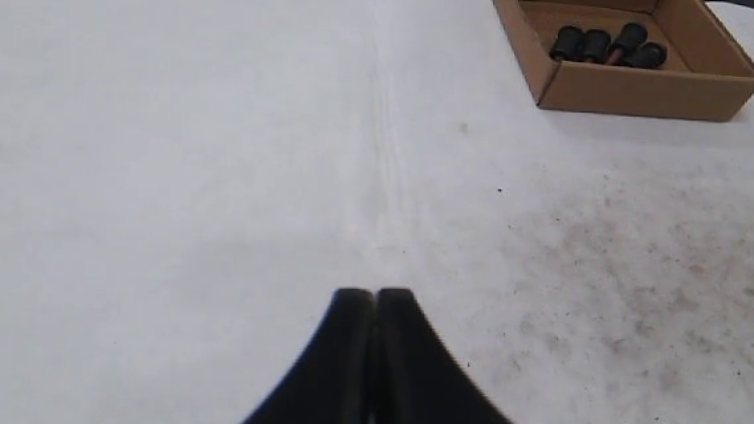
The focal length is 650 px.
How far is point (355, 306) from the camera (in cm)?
10.4
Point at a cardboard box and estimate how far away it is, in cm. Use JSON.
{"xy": [709, 77], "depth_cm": 44.8}
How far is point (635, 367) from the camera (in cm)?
31.6
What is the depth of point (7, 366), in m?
0.264
